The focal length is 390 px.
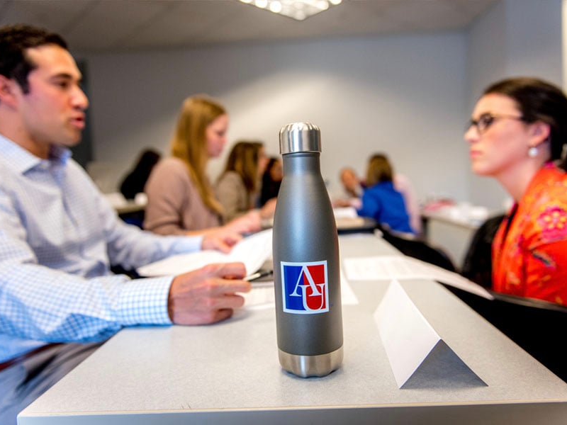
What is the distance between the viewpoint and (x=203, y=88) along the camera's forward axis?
3.06 ft

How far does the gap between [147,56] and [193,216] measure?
3.25ft

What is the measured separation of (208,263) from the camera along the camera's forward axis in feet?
2.69

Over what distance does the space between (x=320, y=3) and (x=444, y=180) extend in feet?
5.77

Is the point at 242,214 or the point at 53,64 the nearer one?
the point at 53,64

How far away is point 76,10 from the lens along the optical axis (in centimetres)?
64

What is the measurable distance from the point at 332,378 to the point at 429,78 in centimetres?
86

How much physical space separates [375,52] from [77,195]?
2.70 ft

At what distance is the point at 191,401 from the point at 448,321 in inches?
13.7

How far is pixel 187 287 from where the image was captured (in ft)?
1.95

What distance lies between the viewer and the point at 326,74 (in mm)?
906

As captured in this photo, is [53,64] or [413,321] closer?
[413,321]

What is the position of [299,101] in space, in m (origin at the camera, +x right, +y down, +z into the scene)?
(0.03, -0.23, 0.81)

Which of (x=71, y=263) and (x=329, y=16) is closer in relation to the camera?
(x=329, y=16)

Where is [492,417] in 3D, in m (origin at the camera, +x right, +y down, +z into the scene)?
(0.18, 0.17, 0.33)

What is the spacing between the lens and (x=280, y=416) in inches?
13.2

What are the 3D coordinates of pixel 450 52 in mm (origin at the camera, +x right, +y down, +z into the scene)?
(392, -375, 913)

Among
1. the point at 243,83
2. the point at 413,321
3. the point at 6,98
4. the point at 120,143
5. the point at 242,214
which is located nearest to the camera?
the point at 413,321

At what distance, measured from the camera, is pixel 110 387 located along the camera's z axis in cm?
40

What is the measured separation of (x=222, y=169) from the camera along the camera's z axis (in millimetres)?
2382

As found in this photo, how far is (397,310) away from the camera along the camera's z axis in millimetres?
483

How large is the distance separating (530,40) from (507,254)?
47 cm

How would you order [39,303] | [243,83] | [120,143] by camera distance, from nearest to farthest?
[39,303] → [243,83] → [120,143]
